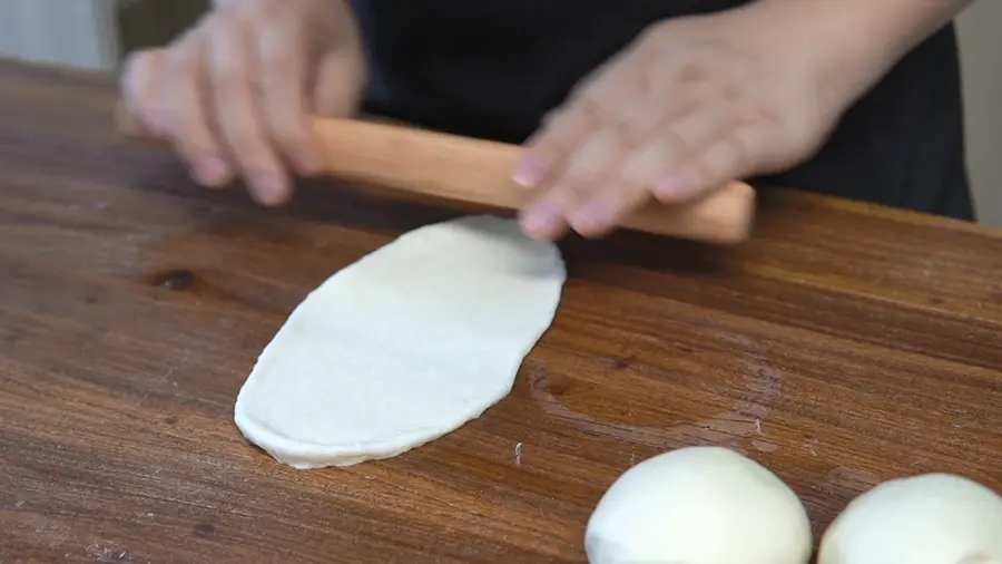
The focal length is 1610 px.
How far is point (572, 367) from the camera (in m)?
0.662
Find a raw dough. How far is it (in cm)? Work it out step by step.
Location: (402, 343)
Edges: (251, 439), (556, 248)
Size in pixels = sqrt((556 - 251)^2 + (439 - 248)^2) = 360 px
Physical size ≈ 15.0 cm
Depth = focal length * physical size / size in pixels = 1610 * 15.0 / 360 = 67.1 cm
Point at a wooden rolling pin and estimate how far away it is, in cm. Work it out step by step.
Location: (487, 175)
Edges: (121, 108), (749, 224)
Size in pixels = sqrt((749 - 121)^2 + (224 - 108)^2) = 639 px
Physical size ≈ 28.0 cm
Depth = focal length * physical size / size in pixels = 1610 * 28.0 / 639 = 70.5 cm
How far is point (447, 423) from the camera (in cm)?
63.0
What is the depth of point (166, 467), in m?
0.614
